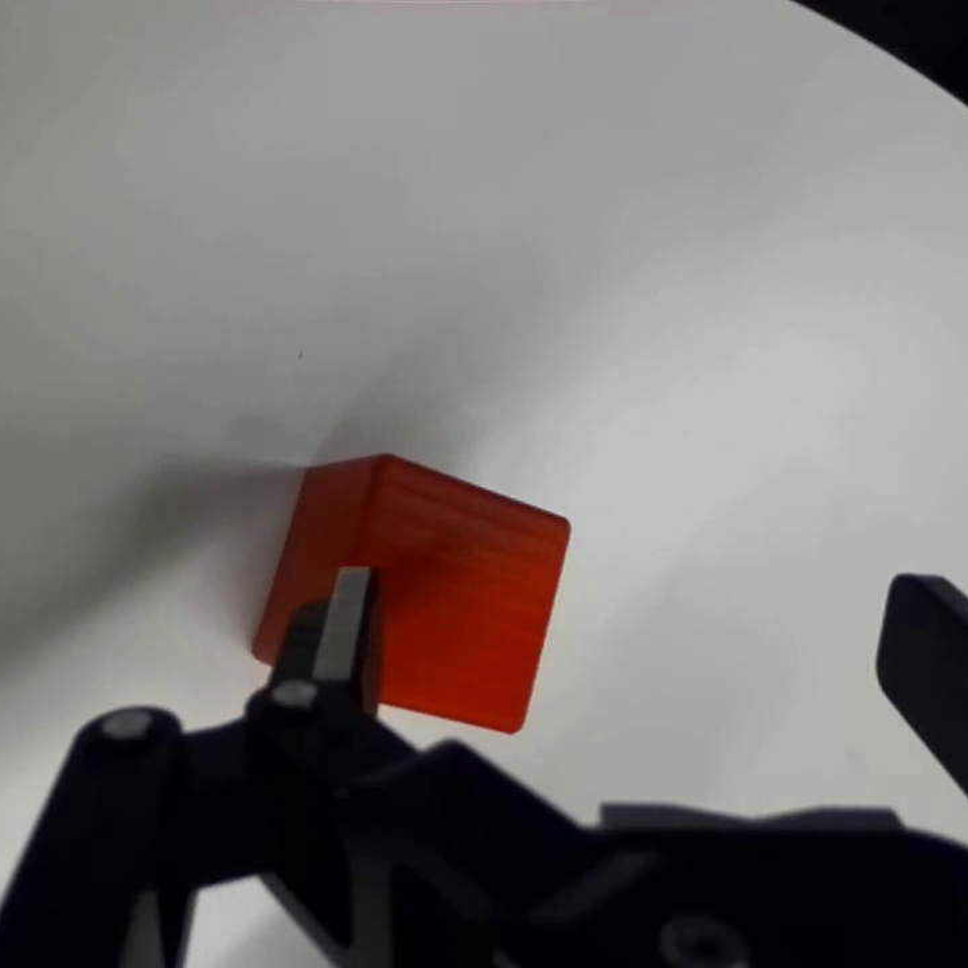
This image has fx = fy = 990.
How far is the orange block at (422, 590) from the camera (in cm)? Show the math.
Physical span ≈ 6.5 cm
Endpoints: (283, 547), (547, 629)
Apparent span = √((547 − 283)² + (629 − 547)²) = 276 px
Depth = focal length × physical span ÷ apparent span = 990 × 6.5 ÷ 276 = 23.3 cm
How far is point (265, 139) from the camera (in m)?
0.240
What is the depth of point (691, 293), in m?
0.301
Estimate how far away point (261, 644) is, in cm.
23.3
